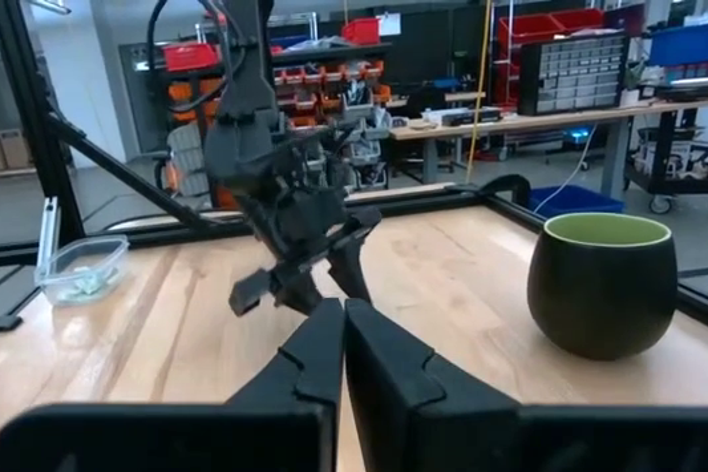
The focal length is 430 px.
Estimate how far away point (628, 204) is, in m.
2.91
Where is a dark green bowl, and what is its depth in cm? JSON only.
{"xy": [602, 285], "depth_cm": 32.2}
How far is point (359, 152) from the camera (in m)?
2.21
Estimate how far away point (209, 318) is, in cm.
48.8
